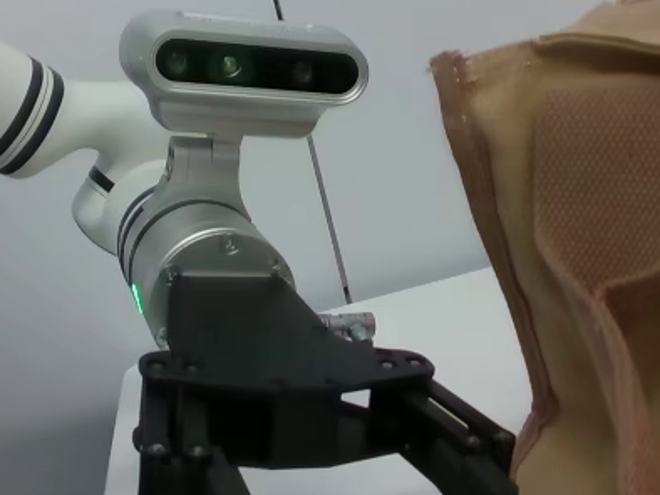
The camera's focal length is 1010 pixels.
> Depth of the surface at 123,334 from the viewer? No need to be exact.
Roughly 84 centimeters.
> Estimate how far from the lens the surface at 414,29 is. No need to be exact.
Roughly 82 centimeters.
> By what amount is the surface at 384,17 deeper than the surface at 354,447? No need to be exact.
Roughly 49 centimeters.
